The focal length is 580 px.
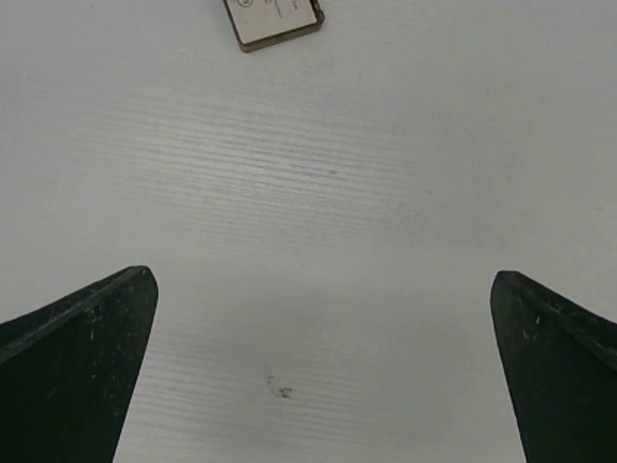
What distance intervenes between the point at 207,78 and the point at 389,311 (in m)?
0.171

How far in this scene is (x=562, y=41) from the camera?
0.345 meters

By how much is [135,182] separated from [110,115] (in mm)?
40

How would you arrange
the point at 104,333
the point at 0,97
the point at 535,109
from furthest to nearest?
the point at 535,109 → the point at 0,97 → the point at 104,333

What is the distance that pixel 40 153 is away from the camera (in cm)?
32.3

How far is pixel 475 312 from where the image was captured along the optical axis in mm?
339

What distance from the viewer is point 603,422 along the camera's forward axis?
85 millimetres

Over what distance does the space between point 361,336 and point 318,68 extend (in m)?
0.159

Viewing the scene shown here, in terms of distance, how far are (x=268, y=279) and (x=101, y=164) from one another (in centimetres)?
11.3

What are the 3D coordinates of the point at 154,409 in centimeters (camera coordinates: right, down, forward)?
(-8.5, 9.9, 32.6)

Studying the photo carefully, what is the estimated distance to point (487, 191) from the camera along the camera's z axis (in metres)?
0.341

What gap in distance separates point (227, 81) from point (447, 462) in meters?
0.258

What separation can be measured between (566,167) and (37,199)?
311mm

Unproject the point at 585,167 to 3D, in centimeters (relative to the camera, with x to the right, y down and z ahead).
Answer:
(17.3, -4.0, 34.5)

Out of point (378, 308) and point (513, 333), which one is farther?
point (378, 308)

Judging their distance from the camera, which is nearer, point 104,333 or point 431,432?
point 104,333

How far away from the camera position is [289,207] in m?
0.332

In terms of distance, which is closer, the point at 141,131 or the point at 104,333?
the point at 104,333

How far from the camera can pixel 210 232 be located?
32.9cm

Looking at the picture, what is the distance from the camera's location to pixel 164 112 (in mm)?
328

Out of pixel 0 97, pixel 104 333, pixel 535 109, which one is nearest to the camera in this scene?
pixel 104 333

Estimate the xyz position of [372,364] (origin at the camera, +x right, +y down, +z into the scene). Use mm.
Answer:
(38, 77, 335)

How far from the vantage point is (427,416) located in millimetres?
337
